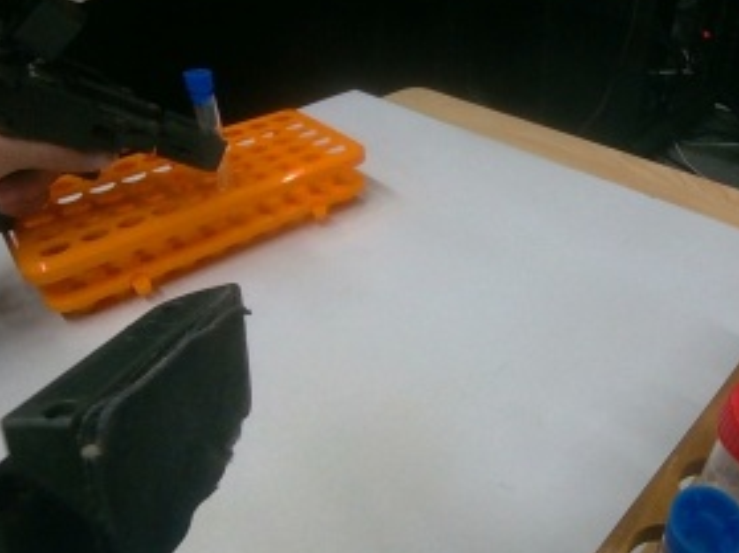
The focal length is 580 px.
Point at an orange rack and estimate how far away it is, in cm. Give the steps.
Location: (133, 226)
Edge pixels: (16, 263), (362, 154)
Size in pixels = √((362 - 16)² + (263 - 154)²) = 363 px
Physical size ≈ 23.5 cm
Distance from the camera = focal length · physical size / size in pixels = 580 · 23.5 / 363 = 37.5 cm
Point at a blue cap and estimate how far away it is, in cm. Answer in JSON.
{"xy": [708, 522], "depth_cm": 12.3}
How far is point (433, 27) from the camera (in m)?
1.630
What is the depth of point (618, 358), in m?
0.329
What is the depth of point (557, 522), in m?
0.251
